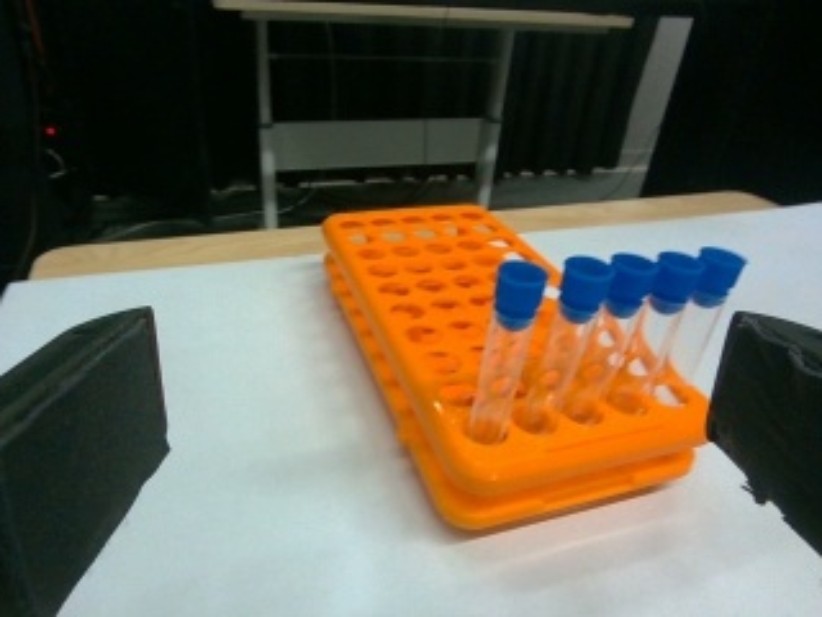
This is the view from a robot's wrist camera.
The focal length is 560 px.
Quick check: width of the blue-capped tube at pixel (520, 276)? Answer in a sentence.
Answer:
A gripper closing on the blue-capped tube at pixel (520, 276) needs an opening of about 1.5 cm.
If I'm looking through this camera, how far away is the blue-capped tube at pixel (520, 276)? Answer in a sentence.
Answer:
The depth of the blue-capped tube at pixel (520, 276) is 17.8 cm.
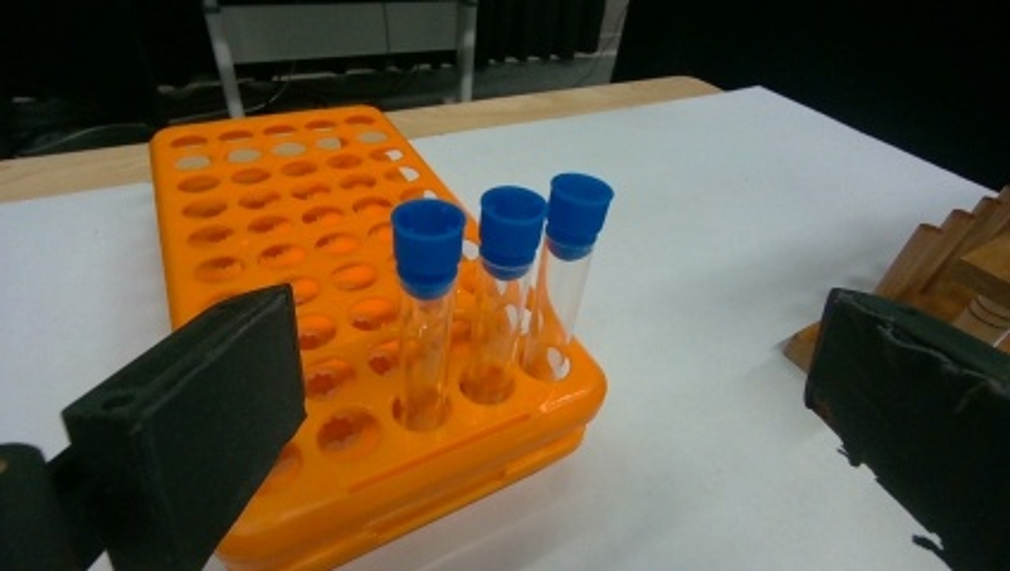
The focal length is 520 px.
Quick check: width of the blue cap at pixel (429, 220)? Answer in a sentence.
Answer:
A gripper closing on the blue cap at pixel (429, 220) needs an opening of about 1.4 cm.
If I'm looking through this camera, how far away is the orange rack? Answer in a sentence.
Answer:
The depth of the orange rack is 24.3 cm.
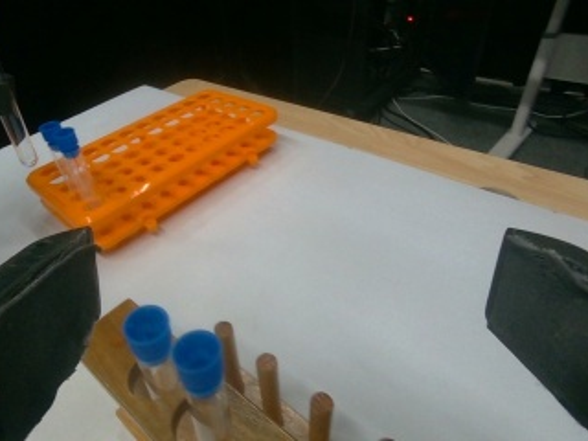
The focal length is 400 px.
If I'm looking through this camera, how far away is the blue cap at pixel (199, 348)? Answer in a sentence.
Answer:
The depth of the blue cap at pixel (199, 348) is 13.3 cm.
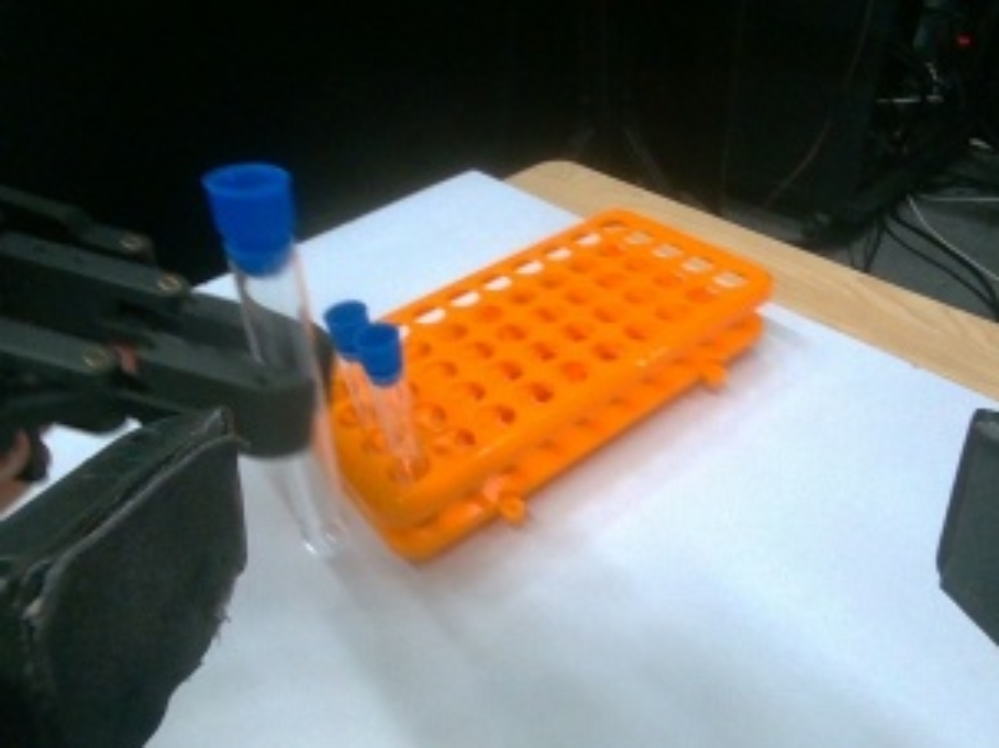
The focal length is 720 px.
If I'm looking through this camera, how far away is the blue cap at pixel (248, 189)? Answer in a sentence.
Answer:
The depth of the blue cap at pixel (248, 189) is 14.2 cm.
